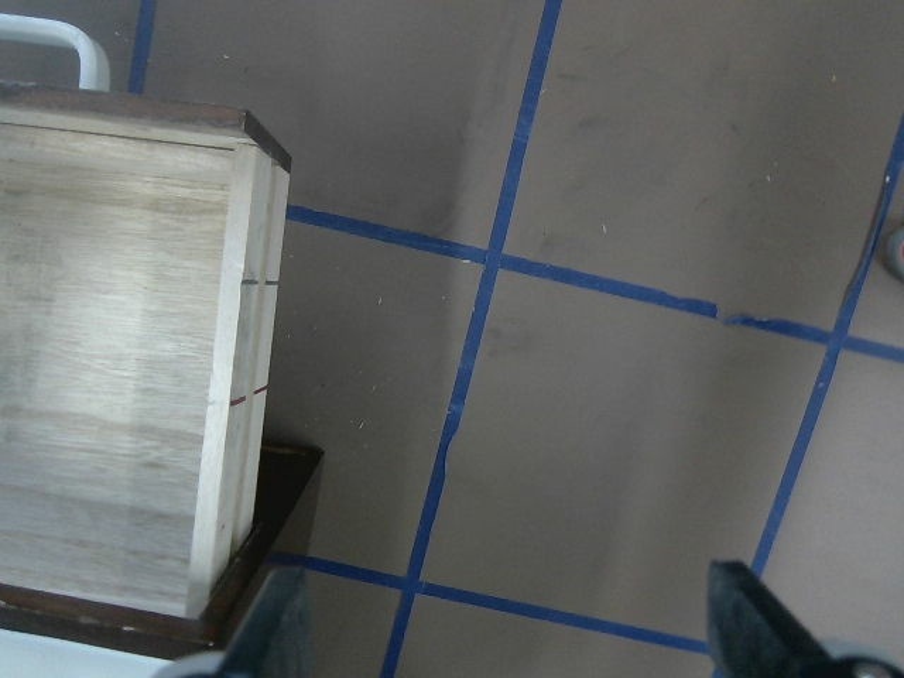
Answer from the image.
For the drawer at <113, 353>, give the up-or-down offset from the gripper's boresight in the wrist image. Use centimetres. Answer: 3.5 cm up
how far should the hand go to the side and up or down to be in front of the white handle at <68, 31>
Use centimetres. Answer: 17.7 cm left, then 17.6 cm up
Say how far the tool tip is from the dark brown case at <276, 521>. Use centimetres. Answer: 21.8 cm
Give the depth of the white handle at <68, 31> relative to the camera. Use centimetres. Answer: 27.6 cm
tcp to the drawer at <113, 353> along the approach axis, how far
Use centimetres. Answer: 16.2 cm
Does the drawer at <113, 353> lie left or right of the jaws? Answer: Left
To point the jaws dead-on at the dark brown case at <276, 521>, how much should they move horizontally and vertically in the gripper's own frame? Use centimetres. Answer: 10.8 cm left, then 5.7 cm down
